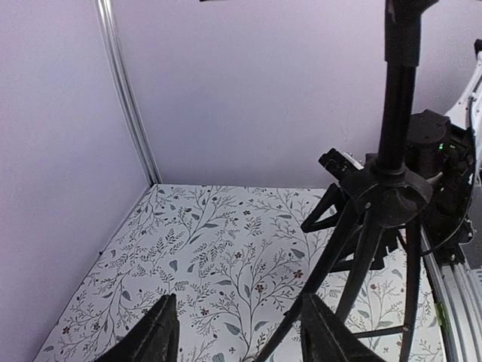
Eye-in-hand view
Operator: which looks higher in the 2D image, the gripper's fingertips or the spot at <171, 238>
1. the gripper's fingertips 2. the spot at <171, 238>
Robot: 2
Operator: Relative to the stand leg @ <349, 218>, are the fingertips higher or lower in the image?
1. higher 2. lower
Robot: 2
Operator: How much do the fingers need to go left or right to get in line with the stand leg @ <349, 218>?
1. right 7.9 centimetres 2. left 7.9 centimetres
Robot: 1
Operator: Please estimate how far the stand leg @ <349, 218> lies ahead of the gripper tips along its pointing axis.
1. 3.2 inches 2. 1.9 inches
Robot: 1
